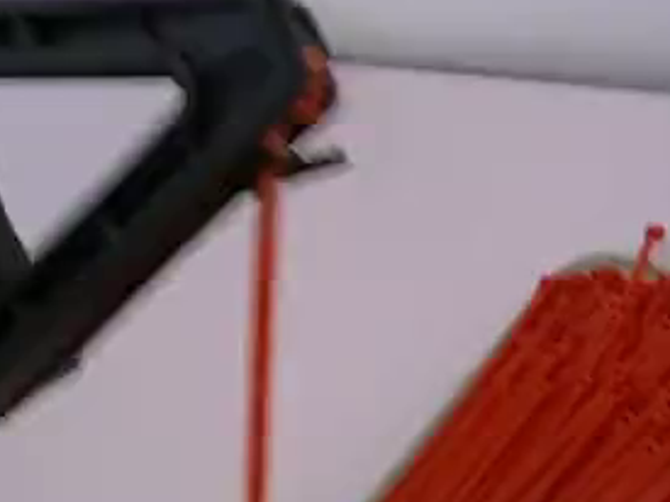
estimated 3D distance, the spot at <481, 176> to the spot at <213, 305>	22.6 cm
estimated 3D distance, the spot at <593, 405> to the spot at <339, 349>	20.0 cm
estimated 3D distance, the spot at <507, 79> to the spot at <113, 230>	65.4 cm
sensor-to-spot at <481, 176> distance	67.2 cm
the spot at <113, 230> vs the spot at <339, 349> closest	The spot at <113, 230>
the spot at <520, 330> or the spot at <213, 305> farther away	The spot at <213, 305>
the spot at <507, 79> compared to the spot at <593, 405>, nearer	The spot at <593, 405>
